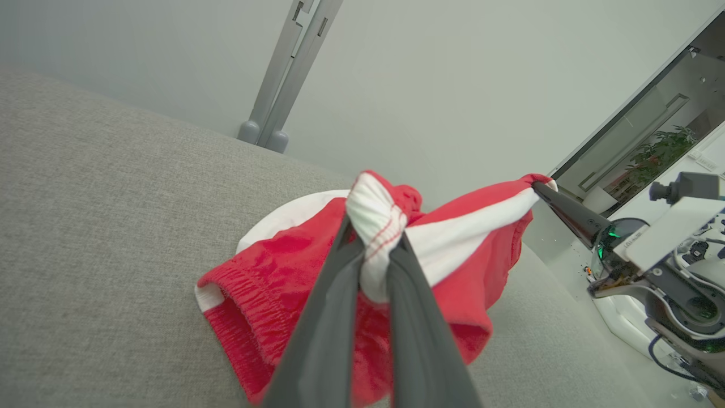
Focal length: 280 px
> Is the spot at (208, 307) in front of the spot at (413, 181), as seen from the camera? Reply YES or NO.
YES
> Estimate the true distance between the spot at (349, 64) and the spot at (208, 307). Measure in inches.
Close to 21.5 inches.
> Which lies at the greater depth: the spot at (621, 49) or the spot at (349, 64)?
Looks like the spot at (621, 49).
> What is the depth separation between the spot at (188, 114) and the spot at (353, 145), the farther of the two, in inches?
5.9 inches farther.
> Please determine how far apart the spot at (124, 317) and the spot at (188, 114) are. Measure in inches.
Somewhere around 21.3 inches.
